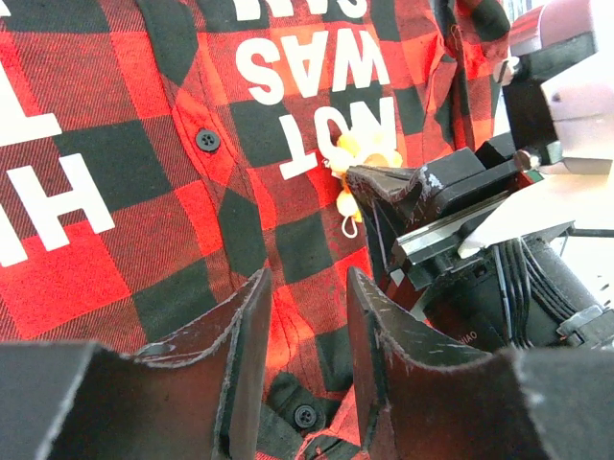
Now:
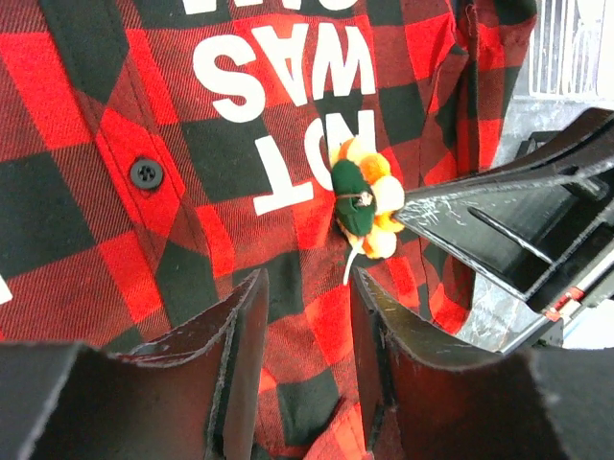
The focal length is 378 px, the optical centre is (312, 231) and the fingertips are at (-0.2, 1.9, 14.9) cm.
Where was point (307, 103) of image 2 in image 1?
[317, 95]
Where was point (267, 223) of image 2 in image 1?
[293, 185]
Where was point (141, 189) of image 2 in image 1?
[204, 151]
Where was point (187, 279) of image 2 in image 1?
[241, 223]
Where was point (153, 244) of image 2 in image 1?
[215, 190]
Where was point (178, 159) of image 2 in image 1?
[229, 131]
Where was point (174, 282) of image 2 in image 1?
[231, 224]
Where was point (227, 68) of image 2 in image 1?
[259, 64]
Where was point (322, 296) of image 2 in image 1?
[347, 254]
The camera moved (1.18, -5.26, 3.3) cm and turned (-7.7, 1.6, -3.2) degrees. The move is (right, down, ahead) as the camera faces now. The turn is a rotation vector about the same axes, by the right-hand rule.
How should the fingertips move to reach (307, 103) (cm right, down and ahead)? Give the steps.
In image 1: (317, 95)
Lens distortion: small
With the camera's turn undone = (317, 95) rotated by (7.7, -1.6, 3.2) degrees = (316, 35)
Disparity in y = 35 - 103 = -68 px
Pixels from centre = 35 - 231 = -196 px
Depth = (focal length * move down - pixels from centre * move ahead) / disparity = (378 * (-5.26) - (-196) * 3.3) / (-68) = (-1988.28 - (-646.8)) / (-68) = -1341.48 / (-68) = 19.7 cm
Right of the camera = (x - centre x) * depth / focal length = (307 - 312) * 19.7 / 378 = -0.3 cm
Down from the camera = (y - centre y) * depth / focal length = (103 - 231) * 19.7 / 378 = -6.7 cm
From the fingertips = (right, down, depth) - fingertips = (-0.3, -6.7, 19.7) - (-0.2, 1.9, 14.9) = (-0.1, -8.6, 4.8) cm
If I closed now, would that point be between the fingertips? no
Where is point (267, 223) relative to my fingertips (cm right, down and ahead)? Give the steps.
In image 1: (293, 185)
Lens distortion: small
With the camera's turn undone = (293, 185) rotated by (7.7, -1.6, 3.2) degrees = (286, 131)
Disparity in y = 131 - 223 = -92 px
Pixels from centre = 131 - 231 = -100 px
Depth = (focal length * move down - pixels from centre * move ahead) / disparity = (378 * (-5.26) - (-100) * 3.3) / (-92) = (-1988.28 - (-330)) / (-92) = -1658.28 / (-92) = 18.0 cm
Right of the camera = (x - centre x) * depth / focal length = (267 - 312) * 18.0 / 378 = -2.1 cm
Down from the camera = (y - centre y) * depth / focal length = (223 - 231) * 18.0 / 378 = -0.4 cm
From the fingertips = (right, down, depth) - fingertips = (-2.1, -0.4, 18.0) - (-0.2, 1.9, 14.9) = (-1.9, -2.3, 3.1) cm
If I closed now, would that point be between the fingertips? no
